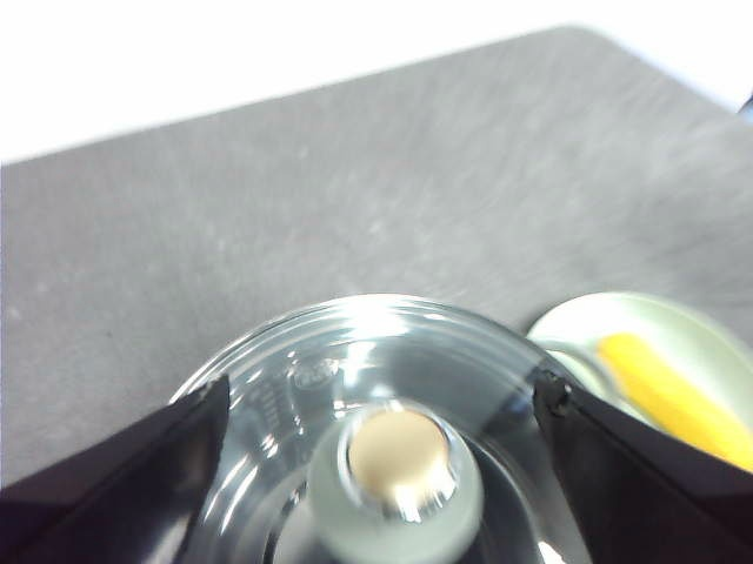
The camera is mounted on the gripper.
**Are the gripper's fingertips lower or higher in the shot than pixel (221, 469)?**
higher

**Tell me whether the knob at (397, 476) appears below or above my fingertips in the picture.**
below

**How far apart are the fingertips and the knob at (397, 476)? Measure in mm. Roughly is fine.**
78 mm

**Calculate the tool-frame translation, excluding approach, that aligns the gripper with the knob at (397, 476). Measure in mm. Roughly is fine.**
right by 4 mm / down by 64 mm

